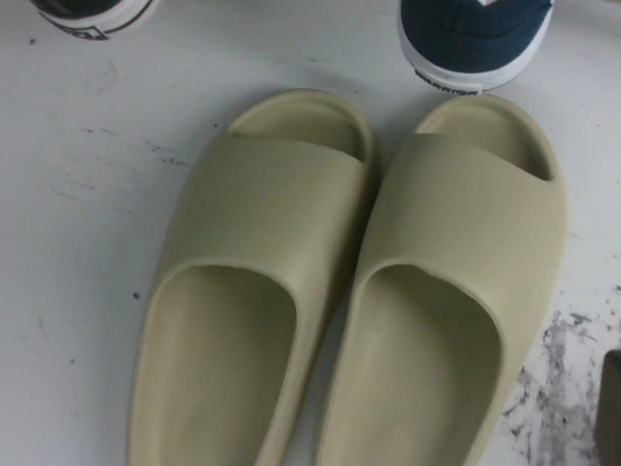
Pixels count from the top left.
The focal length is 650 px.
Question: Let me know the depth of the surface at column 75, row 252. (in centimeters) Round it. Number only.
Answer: 42

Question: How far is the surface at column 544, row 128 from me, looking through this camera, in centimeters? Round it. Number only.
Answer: 38

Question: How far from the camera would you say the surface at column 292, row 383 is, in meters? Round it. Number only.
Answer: 0.35

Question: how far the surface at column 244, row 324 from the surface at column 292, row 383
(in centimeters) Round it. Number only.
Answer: 5

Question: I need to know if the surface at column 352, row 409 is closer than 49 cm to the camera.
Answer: Yes.

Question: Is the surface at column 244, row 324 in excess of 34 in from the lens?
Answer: No.

